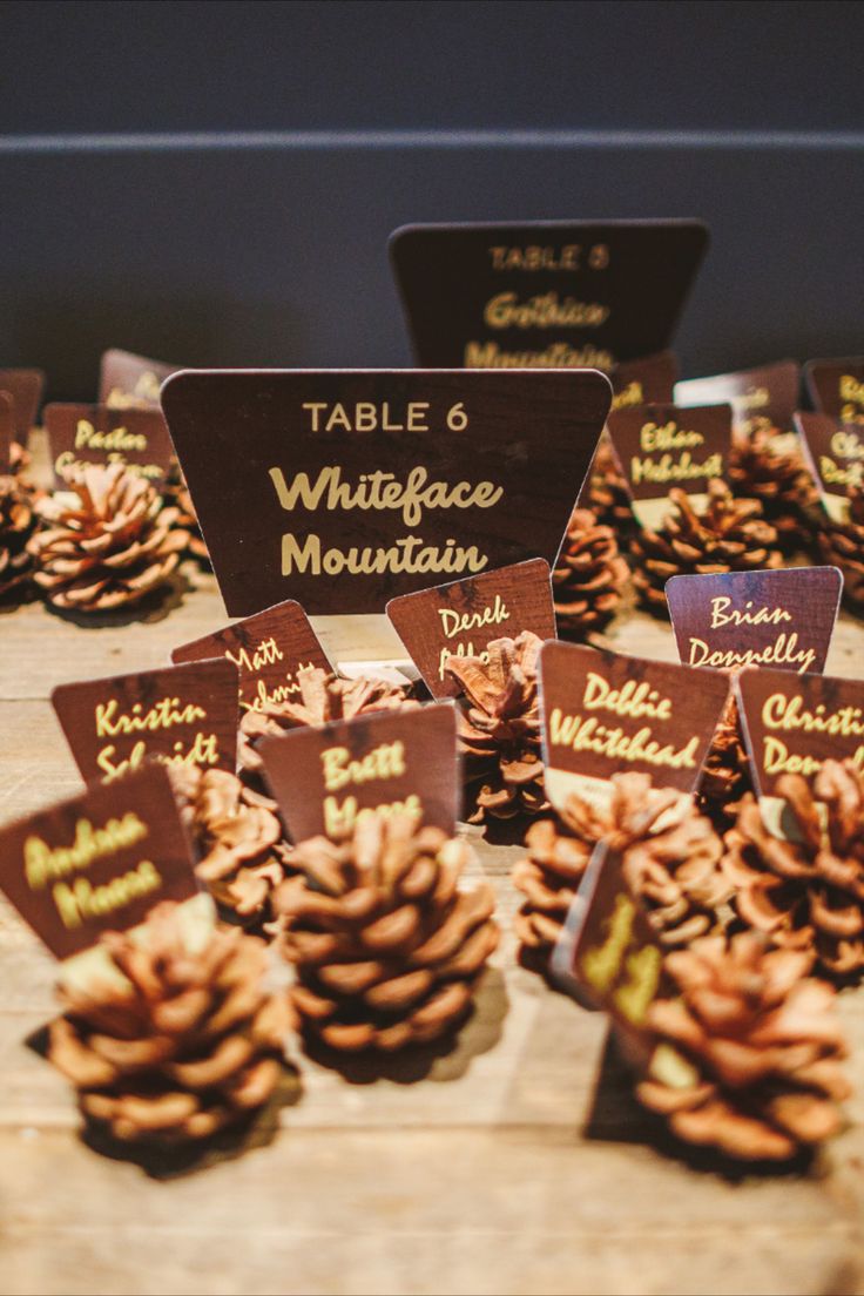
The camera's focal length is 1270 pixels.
How far off is the wooden place card at pixel (379, 474) from whoever took this picture?
[a] 28.0 in
[b] 18.6 in
[b]

I'm checking: the brown pine cone at pixel (385, 933) further than 10 in from the camera?
[a] No
[b] Yes
[b]

Could you estimate how far the surface at (392, 897) is from the camera?
[a] 13.8 in
[b] 27.8 in
[a]

